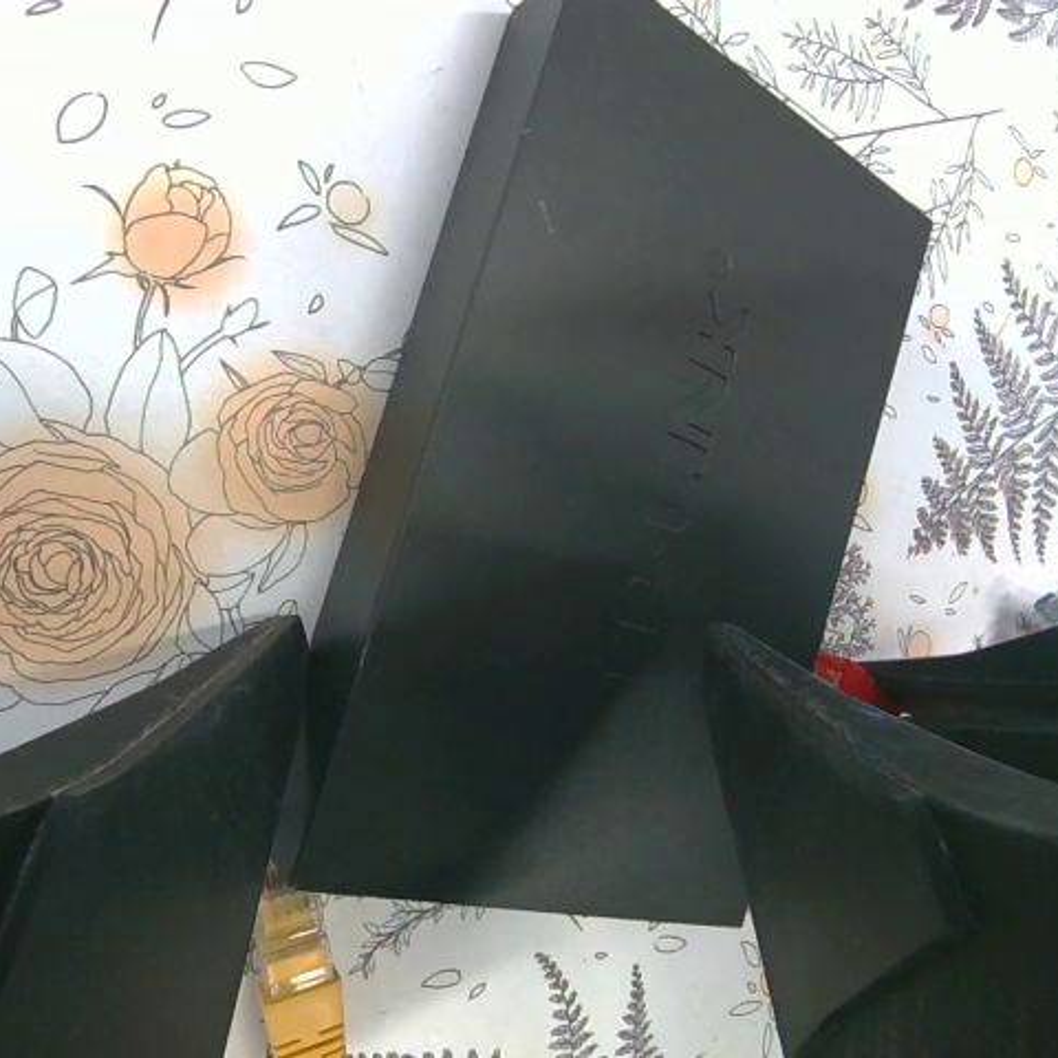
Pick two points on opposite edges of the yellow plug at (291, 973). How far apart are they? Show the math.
Actual size ~ 1.2 cm
Opposite edges: (259, 977), (334, 969)
Size in pixels = sqrt((334 - 259)**2 + (977 - 969)**2) = 75 px
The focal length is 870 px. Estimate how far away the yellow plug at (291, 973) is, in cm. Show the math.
Distance from the camera = focal length * actual size / size in pixels = 870 * 1.2 / 75 = 13.9 cm
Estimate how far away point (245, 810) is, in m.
0.119
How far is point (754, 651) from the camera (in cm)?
12.8
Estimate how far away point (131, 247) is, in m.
0.134
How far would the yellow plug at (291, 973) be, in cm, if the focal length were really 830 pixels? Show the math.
Distance from the camera = focal length * actual size / size in pixels = 830 * 1.2 / 75 = 13.3 cm
